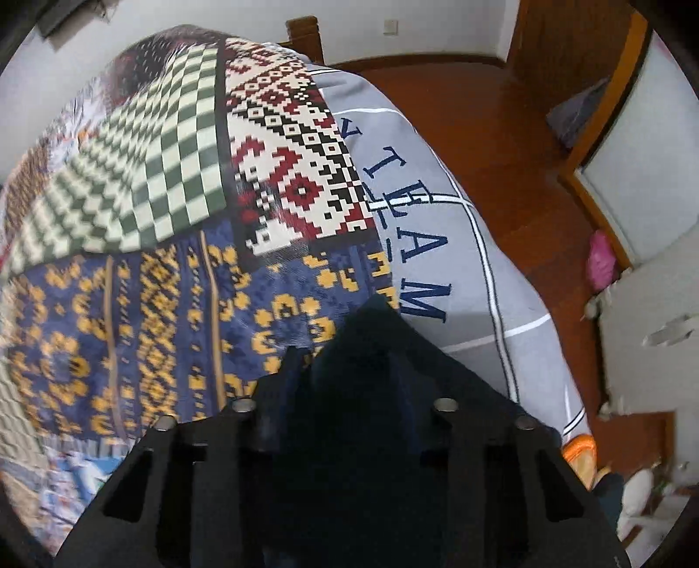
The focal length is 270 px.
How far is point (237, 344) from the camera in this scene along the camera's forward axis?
0.129 m

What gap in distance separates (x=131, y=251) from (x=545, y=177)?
1239 mm

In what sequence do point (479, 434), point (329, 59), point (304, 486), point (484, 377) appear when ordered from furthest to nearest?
1. point (329, 59)
2. point (484, 377)
3. point (304, 486)
4. point (479, 434)

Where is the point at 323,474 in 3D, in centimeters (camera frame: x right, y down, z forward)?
(-0.9, 7.8, 9.6)

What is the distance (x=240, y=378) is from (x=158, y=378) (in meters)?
0.051

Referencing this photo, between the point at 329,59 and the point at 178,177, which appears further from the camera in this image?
the point at 329,59

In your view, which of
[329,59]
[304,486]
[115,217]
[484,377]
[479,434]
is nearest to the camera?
[479,434]

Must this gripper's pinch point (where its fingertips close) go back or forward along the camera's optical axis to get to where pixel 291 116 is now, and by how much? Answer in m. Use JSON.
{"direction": "forward", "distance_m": 0.028}

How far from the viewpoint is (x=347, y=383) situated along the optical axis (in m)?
0.119

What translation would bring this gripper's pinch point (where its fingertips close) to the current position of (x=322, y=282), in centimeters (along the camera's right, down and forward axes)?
(-1.2, -4.1, 0.8)

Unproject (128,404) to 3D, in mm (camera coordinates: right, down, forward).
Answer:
(-126, 67, 111)

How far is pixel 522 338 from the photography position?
131mm

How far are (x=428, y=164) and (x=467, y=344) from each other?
4.85 inches

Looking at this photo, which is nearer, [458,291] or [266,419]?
[266,419]

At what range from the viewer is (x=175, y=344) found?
12.6 cm

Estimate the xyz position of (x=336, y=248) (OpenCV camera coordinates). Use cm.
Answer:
(-0.4, -2.3, 14.2)

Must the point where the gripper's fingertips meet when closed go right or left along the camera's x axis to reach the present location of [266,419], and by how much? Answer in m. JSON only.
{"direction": "left", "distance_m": 0.026}

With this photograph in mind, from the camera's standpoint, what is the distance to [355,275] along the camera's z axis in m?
0.139

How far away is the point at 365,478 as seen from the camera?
0.094 meters

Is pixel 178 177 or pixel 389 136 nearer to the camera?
pixel 178 177

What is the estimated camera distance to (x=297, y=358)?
11.3 cm

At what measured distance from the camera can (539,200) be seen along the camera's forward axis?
0.759 m

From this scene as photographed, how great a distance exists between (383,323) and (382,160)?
0.106 meters

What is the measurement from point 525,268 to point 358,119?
2.460 feet

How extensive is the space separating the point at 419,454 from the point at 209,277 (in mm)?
134

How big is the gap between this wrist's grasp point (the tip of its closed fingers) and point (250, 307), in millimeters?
57

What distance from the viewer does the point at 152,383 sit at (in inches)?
4.58
